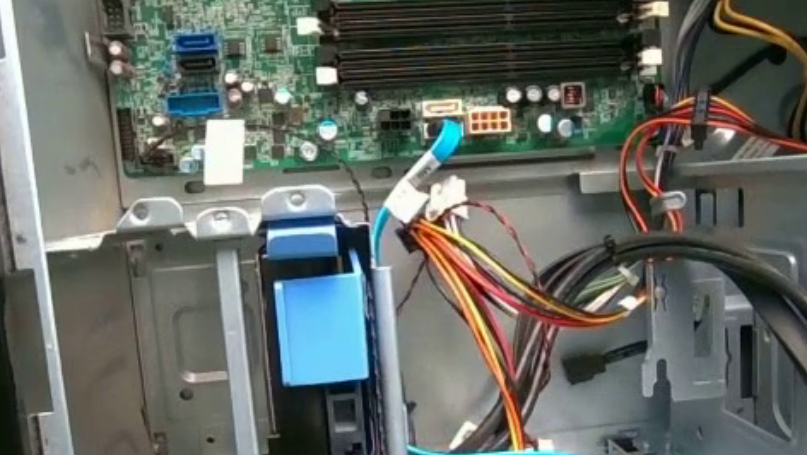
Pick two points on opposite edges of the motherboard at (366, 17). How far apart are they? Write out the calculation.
True span ≈ 23.0 cm
Edges: (101, 17), (645, 17)
Apparent span = 645 − 101 = 544 px
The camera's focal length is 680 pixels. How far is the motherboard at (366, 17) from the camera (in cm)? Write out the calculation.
Depth = focal length × true span ÷ apparent span = 680 × 23.0 ÷ 544 = 28.8 cm
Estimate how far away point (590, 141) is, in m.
0.309
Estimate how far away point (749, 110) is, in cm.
32.6
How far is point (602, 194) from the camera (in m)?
0.325
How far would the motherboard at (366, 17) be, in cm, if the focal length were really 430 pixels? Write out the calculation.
Depth = focal length × true span ÷ apparent span = 430 × 23.0 ÷ 544 = 18.2 cm
